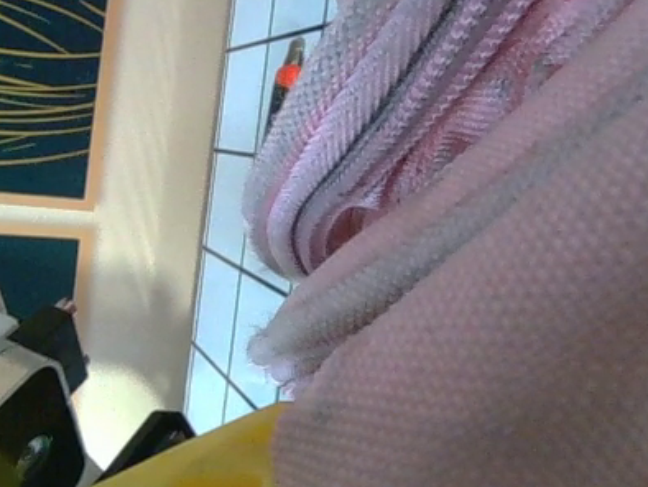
Which is closer to where the photo was taken from, pixel (58, 420) or pixel (124, 367)?

pixel (58, 420)

Which is further off, pixel (369, 458) or pixel (23, 17)?

pixel (23, 17)

Pixel (229, 245) — depth (meters)?

0.602

the depth at pixel (165, 25) (meters)?

0.687

